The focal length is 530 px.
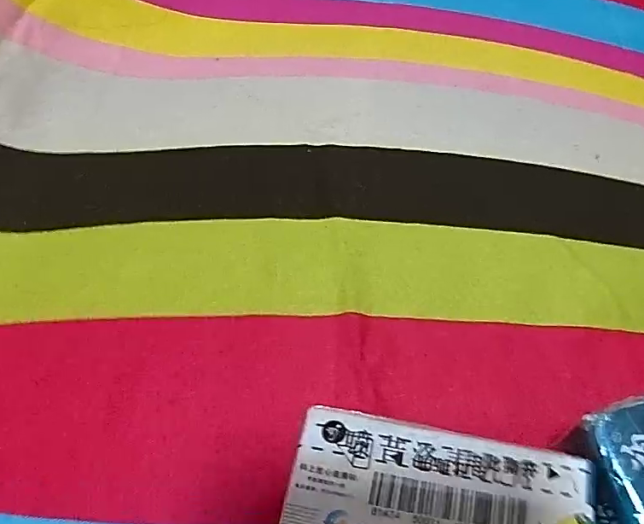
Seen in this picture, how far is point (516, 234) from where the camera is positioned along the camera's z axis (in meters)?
0.190

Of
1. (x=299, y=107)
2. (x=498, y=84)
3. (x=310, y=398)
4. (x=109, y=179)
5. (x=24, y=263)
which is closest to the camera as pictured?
(x=310, y=398)

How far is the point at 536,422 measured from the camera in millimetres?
142

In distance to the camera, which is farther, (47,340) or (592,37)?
(592,37)

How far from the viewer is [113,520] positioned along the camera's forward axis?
0.127 meters

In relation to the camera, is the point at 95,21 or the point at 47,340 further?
the point at 95,21

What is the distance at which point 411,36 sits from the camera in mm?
292

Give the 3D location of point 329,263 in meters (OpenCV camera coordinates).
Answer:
(0.003, 0.000, 0.179)

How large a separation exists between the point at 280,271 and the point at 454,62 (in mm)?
171

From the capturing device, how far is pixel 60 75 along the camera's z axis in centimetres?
24.0

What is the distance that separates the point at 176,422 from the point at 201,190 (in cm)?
9.3

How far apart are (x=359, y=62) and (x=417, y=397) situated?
19.0cm

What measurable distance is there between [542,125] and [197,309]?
0.598 ft

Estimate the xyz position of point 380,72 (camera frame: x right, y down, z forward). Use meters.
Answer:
(0.025, -0.099, 0.261)

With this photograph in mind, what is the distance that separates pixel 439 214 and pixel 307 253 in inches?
2.05

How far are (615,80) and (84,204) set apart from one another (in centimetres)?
30.0

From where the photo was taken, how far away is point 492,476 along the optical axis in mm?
107

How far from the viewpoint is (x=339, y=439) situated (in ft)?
0.379

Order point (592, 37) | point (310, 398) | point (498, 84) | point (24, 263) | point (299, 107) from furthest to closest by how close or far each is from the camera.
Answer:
point (592, 37)
point (498, 84)
point (299, 107)
point (24, 263)
point (310, 398)

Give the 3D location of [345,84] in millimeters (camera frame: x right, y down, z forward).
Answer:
(8, -88, 252)

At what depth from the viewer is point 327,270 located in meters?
0.177

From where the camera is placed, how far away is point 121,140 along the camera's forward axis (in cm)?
22.4

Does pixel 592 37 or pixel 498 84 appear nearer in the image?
pixel 498 84
